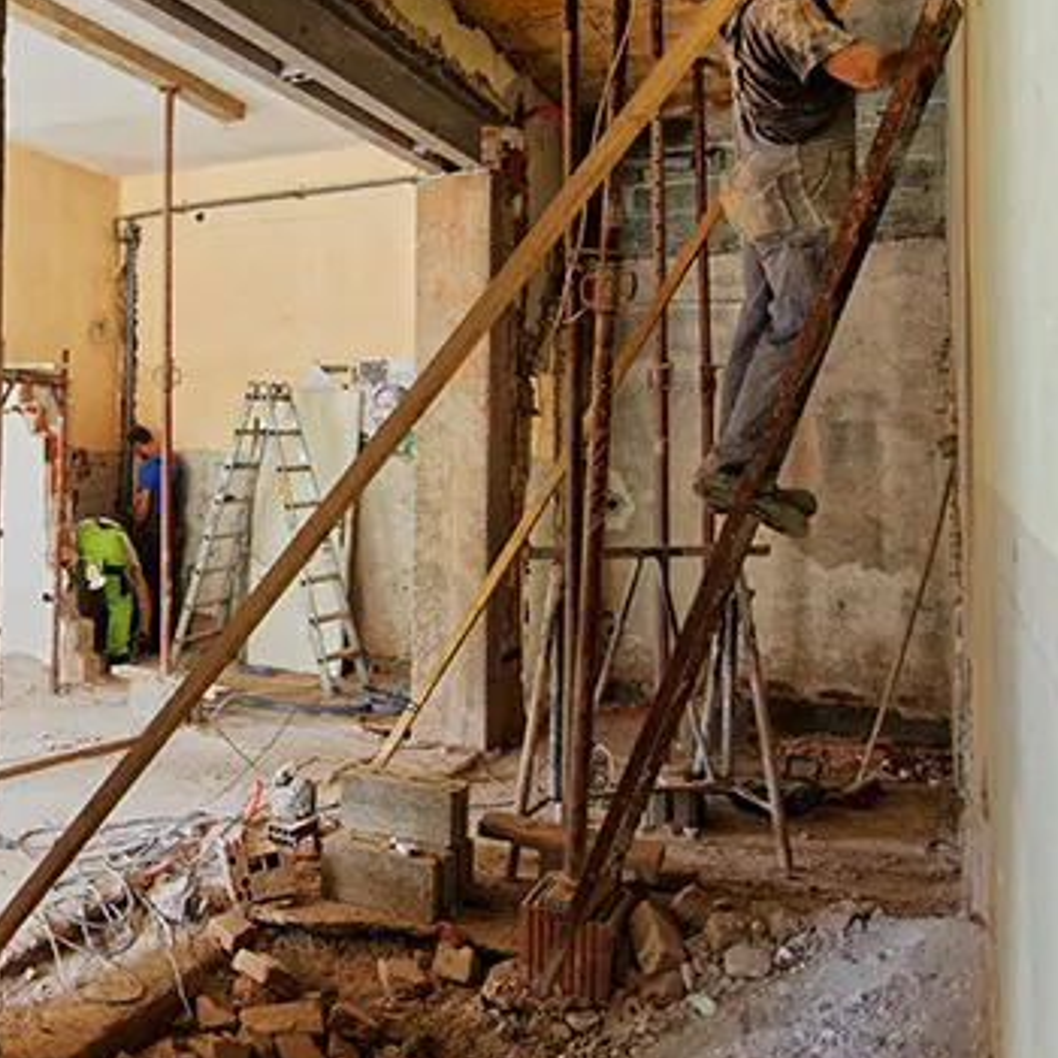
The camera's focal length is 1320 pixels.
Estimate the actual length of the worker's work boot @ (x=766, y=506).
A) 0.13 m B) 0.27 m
B

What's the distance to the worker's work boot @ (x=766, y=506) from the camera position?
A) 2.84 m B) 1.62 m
A

